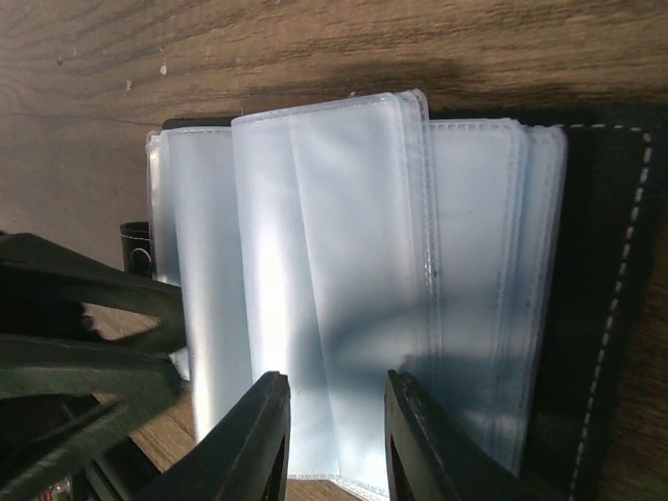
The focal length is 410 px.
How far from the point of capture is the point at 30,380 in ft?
0.334

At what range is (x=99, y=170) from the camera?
21.7cm

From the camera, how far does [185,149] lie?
5.06 inches

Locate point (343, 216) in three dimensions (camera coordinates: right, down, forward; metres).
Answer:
(0.003, -0.007, 0.089)

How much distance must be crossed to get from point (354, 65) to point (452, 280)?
5.9 centimetres

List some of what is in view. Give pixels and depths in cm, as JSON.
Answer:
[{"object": "sleeves", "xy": [334, 239], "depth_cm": 9.1}, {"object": "black cover", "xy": [599, 291], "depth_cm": 6.8}]

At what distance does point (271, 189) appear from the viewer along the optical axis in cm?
9.7

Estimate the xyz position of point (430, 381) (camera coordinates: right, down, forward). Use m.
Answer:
(0.021, 0.028, 0.086)

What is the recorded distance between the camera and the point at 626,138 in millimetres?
64

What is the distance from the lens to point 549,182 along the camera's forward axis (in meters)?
0.068

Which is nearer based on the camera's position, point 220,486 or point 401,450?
point 220,486

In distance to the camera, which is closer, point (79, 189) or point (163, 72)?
point (163, 72)

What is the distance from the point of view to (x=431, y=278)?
0.266 ft

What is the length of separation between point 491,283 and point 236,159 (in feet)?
0.223

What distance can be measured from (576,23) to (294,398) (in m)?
0.101

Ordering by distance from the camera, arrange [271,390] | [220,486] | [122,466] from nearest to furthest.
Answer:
[220,486] < [271,390] < [122,466]

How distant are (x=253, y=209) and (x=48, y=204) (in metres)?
0.260

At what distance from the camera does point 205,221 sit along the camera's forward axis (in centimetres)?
12.5
